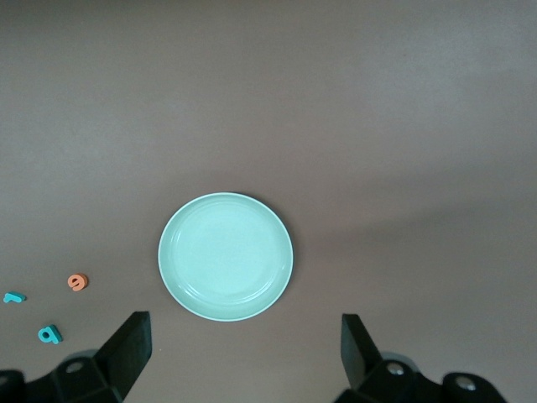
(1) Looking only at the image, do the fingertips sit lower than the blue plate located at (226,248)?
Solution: yes
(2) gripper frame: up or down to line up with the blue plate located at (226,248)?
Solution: down
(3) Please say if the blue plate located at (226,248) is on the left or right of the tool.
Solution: left
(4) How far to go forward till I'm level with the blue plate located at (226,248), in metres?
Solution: about 0.328 metres
